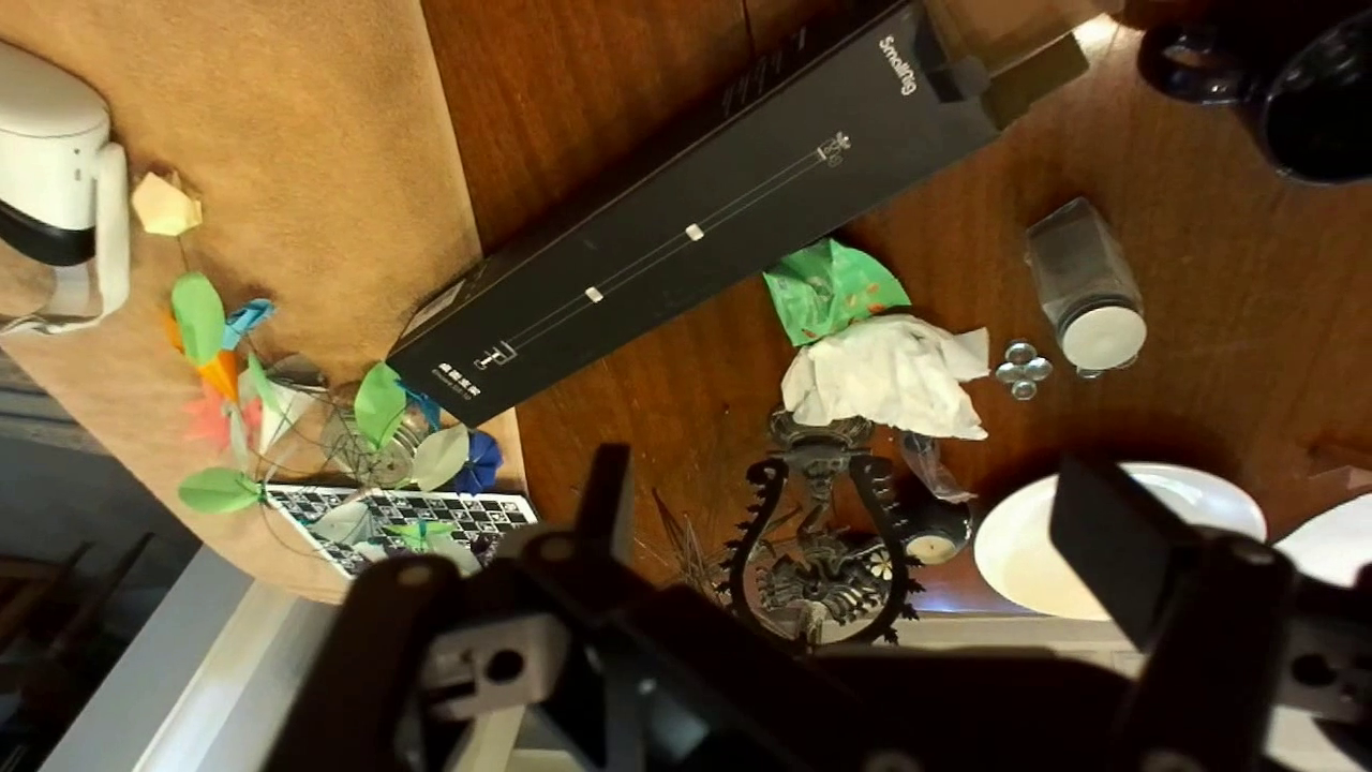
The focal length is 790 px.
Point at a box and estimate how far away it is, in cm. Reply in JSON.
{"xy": [854, 110], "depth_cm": 39.7}
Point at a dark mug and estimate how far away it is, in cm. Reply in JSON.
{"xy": [1269, 62], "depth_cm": 34.4}
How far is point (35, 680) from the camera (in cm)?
263.9
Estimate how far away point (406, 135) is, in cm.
52.6
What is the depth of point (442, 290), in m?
0.606
